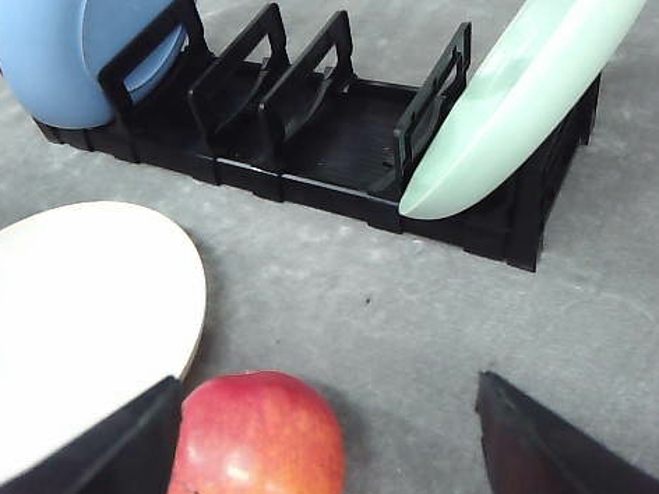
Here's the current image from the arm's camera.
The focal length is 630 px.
nearer of the pomegranate at <256, 468> and the black rack at <330, 141> = The pomegranate
deeper object, the spot at pixel <358, 70> vs the spot at pixel <381, 183> = The spot at pixel <358, 70>
farther-by the spot at pixel <448, 242> vs the spot at pixel <605, 457> = 27.7 centimeters
farther from viewpoint the spot at pixel <113, 300> vs the spot at pixel <542, 338> = The spot at pixel <113, 300>
